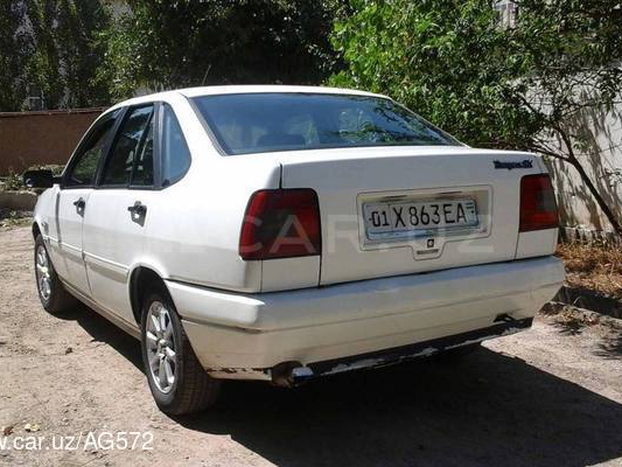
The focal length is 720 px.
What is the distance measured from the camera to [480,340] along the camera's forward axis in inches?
141

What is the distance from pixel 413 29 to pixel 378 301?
3574mm

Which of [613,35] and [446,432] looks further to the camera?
[613,35]

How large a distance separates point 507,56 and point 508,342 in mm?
2129

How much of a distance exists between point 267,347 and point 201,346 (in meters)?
0.43

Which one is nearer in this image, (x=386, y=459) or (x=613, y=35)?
(x=386, y=459)

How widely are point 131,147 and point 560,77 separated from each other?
3.40 meters

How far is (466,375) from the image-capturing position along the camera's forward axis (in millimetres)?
4325

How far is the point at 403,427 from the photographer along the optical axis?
3.58 m

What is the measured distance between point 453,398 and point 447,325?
75 centimetres

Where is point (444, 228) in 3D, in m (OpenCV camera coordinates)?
(0.62, -0.02, 3.35)

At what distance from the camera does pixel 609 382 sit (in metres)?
4.23

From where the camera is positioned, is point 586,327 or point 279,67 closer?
point 586,327

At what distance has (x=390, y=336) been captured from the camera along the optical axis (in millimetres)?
3250

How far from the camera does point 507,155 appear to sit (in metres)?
3.58

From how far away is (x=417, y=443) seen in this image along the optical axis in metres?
3.40

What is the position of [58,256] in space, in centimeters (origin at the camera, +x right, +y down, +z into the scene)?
(-183, 17, 528)

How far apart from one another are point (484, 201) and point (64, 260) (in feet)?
10.1

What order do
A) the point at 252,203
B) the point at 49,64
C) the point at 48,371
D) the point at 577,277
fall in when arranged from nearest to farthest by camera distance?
the point at 252,203 < the point at 48,371 < the point at 577,277 < the point at 49,64

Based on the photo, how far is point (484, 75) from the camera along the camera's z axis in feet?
18.0

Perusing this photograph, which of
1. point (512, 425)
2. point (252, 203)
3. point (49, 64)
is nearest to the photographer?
point (252, 203)

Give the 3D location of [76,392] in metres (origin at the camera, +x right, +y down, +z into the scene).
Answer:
(-1.36, 0.92, 4.20)

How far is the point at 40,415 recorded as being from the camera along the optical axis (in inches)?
153
